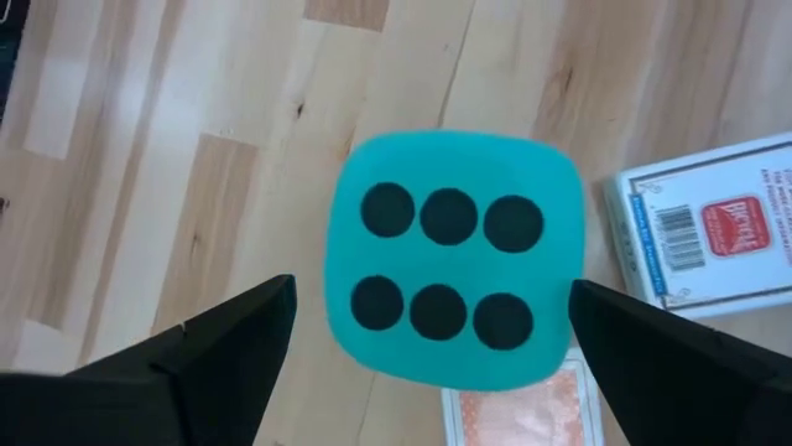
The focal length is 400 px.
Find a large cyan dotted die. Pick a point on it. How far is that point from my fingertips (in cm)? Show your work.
Where the fingertips would meet: at (434, 293), depth ≈ 10.9 cm
Large cyan dotted die: at (454, 264), depth ≈ 11.5 cm
Forward = object depth − fingertip depth = 11.5 − 10.9 = 0.6 cm
Right of the fingertips ≈ 0.6 cm
Down from the fingertips ≈ -0.7 cm
Distance = √(forward² + right² + down²) = √(0.6² + 0.6² + (-0.7)²) = 1.1 cm
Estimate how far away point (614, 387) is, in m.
0.088
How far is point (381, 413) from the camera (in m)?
0.204
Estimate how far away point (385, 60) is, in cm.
20.9
